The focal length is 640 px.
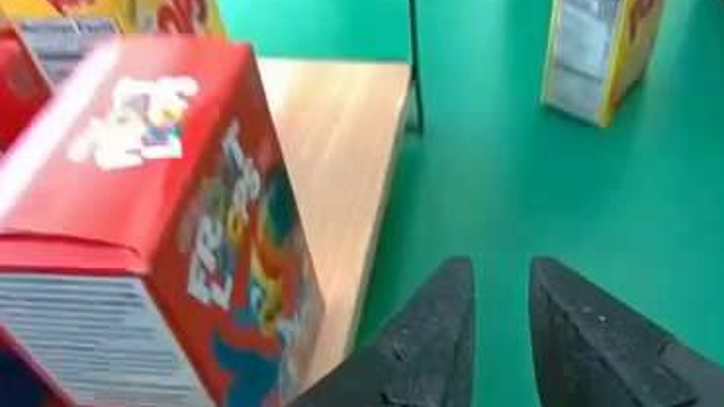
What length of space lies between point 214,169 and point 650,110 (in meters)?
0.315

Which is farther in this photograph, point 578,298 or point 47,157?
point 47,157

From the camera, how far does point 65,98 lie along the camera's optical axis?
5.98 inches

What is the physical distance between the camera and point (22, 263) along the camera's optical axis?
126 mm

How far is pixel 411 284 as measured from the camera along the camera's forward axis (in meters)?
0.308

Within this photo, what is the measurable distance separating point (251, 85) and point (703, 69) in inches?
13.74

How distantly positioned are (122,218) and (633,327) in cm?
9.3

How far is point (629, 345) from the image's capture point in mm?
70

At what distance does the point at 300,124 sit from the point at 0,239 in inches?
8.32

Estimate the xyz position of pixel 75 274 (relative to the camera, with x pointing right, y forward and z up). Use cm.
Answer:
(-5.3, 12.6, -1.3)

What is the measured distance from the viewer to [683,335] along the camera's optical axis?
27.0cm

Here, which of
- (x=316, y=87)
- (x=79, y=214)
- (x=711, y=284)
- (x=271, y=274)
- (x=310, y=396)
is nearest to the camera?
(x=310, y=396)

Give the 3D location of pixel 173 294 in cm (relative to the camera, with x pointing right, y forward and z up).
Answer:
(-3.7, 13.1, -1.8)

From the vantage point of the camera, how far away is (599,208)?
0.325 m

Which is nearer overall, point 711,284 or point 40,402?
point 40,402

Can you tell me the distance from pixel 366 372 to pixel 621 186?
0.302 meters

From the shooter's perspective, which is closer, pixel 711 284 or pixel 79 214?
pixel 79 214

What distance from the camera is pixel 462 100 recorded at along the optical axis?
399 mm

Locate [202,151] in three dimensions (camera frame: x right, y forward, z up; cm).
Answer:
(-3.3, 14.0, 1.1)

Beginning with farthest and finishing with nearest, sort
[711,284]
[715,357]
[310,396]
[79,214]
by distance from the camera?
[711,284] > [715,357] > [79,214] > [310,396]

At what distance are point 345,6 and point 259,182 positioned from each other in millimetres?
352

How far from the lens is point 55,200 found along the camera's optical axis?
0.129 m

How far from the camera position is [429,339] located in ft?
0.243
